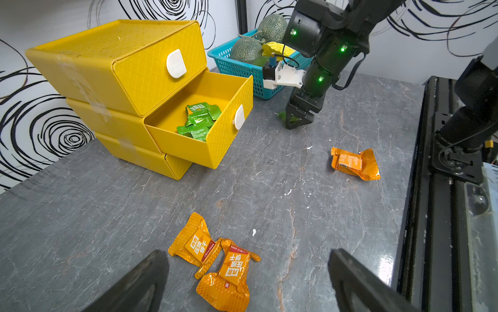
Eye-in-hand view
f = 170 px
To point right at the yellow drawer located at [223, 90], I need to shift 5 centimeters left and 4 centimeters up.
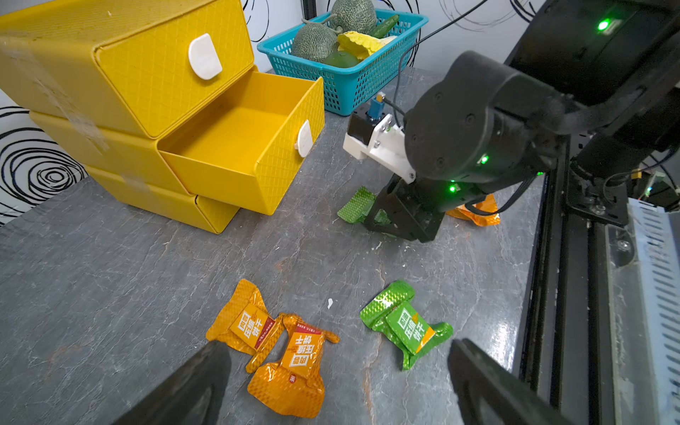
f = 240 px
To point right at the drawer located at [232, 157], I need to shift 14 centimeters left and 1 centimeter up.
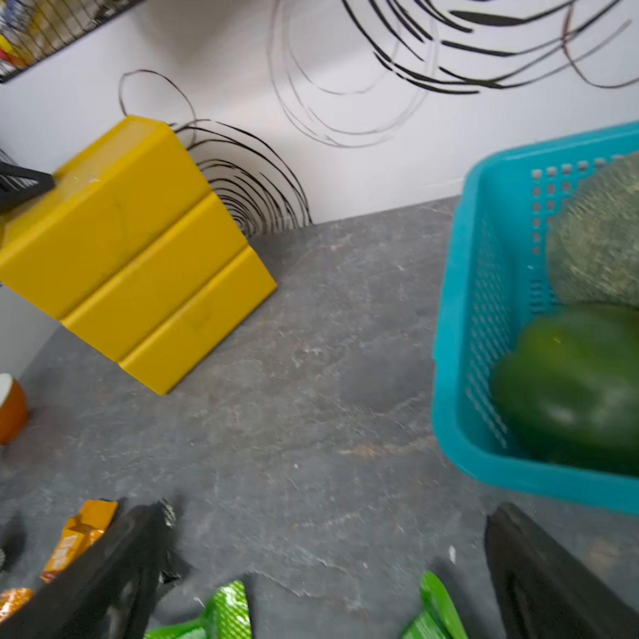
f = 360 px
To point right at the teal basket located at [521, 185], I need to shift 17 centimeters right and 5 centimeters up.
